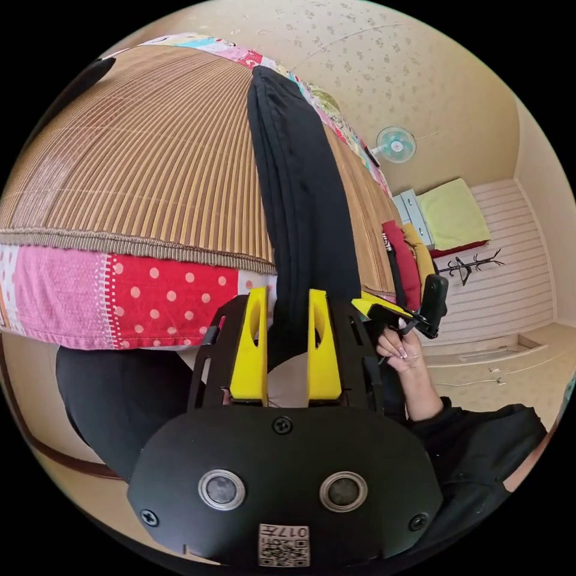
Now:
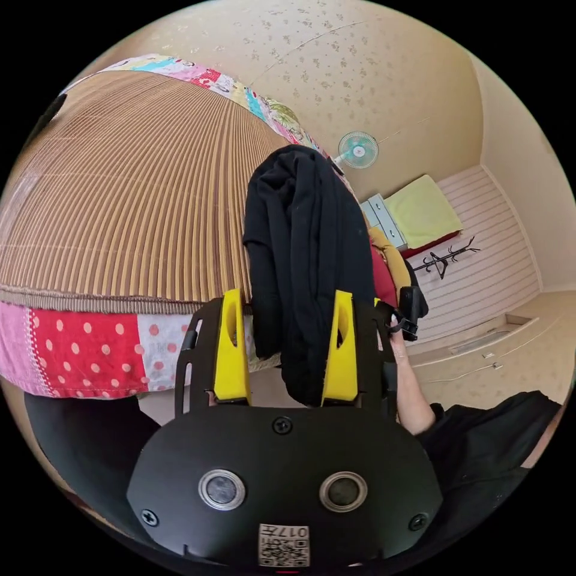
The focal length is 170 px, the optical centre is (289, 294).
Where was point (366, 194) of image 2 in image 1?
[399, 188]
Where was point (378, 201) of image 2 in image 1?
[410, 197]
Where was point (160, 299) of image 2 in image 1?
[259, 260]
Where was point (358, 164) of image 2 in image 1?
[395, 158]
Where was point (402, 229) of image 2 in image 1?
[431, 229]
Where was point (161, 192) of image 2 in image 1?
[248, 170]
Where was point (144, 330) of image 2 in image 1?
[243, 285]
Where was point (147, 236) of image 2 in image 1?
[244, 207]
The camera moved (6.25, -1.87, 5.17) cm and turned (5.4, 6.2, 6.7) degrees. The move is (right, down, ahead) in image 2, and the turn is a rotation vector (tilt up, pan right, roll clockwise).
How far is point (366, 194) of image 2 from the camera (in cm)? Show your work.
Match in image 1: (399, 188)
Lens distortion: too large to triangulate
Estimated depth ~ 224.0 cm
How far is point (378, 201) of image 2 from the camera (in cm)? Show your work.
Match in image 1: (410, 197)
Lens distortion: too large to triangulate
Estimated depth ~ 221.3 cm
